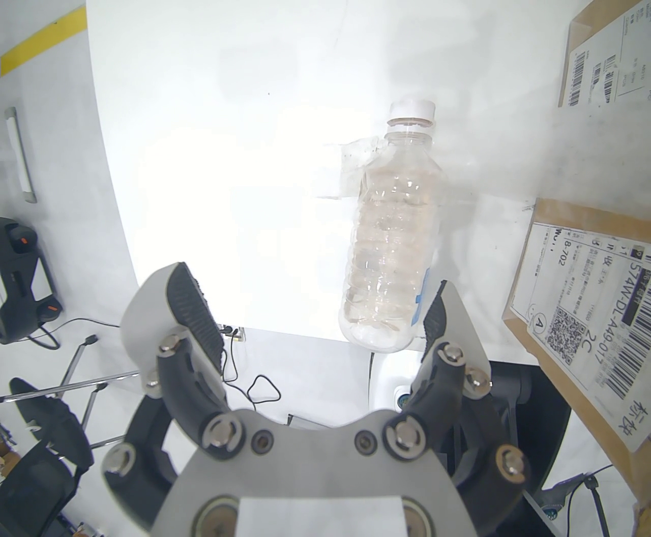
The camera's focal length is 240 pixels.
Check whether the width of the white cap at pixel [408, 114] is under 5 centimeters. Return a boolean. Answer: True
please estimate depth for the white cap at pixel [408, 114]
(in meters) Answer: 0.147 meters
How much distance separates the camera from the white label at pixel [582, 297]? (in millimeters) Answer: 129 millimeters
